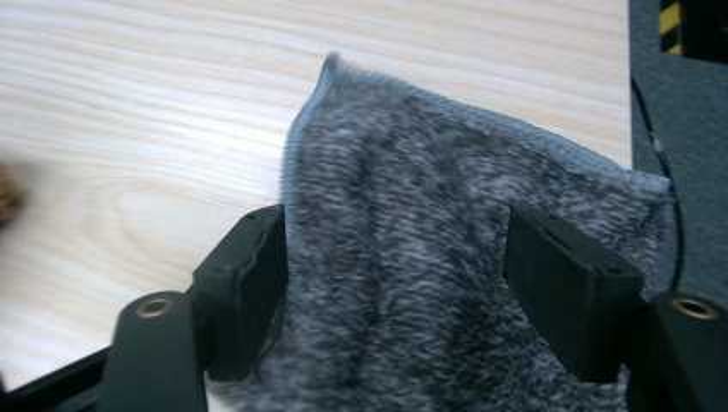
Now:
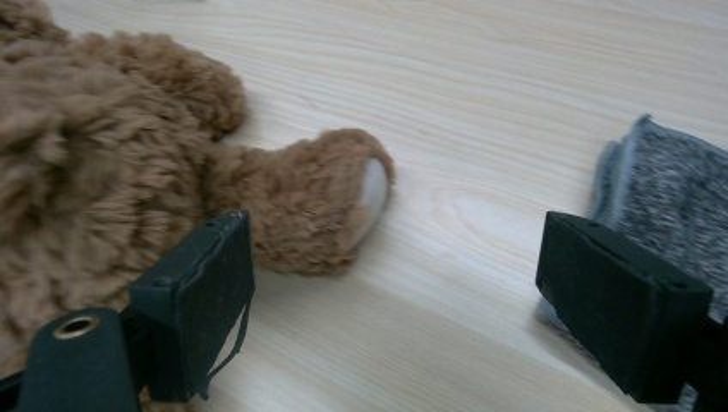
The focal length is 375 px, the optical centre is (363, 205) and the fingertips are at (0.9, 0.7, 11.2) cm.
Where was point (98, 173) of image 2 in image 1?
out of view
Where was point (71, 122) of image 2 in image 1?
out of view
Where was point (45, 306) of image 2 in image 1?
out of view
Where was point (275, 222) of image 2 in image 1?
out of view
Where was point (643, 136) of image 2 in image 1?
[334, 83]
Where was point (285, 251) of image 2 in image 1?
out of view
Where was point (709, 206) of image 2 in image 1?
[392, 174]
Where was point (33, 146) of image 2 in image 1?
out of view
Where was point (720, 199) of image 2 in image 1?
[407, 163]
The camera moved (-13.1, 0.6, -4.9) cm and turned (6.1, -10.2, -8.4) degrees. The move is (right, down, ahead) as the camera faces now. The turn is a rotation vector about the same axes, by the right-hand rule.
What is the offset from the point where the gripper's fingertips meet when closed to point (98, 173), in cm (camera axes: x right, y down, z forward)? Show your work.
In image 1: out of view, so can't triangulate
Depth ≈ 13.3 cm
Right of the camera = (x - centre x) · depth / focal length = (98 - 363) · 13.3 / 375 = -9.4 cm
Down from the camera = (y - centre y) · depth / focal length = (173 - 205) · 13.3 / 375 = -1.1 cm
Offset = (right, down, depth) - fingertips = (-9.4, -1.1, 13.3) - (0.9, 0.7, 11.2) = (-10.3, -1.8, 2.1) cm
Between the fingers? no
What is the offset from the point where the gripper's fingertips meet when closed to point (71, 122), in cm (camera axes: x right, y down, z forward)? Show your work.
In image 1: out of view, so can't triangulate
Depth ≈ 12.9 cm
Right of the camera ≈ -10.2 cm
Down from the camera ≈ -2.9 cm
Offset = (right, down, depth) - fingertips = (-10.2, -2.9, 12.9) - (0.9, 0.7, 11.2) = (-11.1, -3.6, 1.7) cm
Between the fingers? no
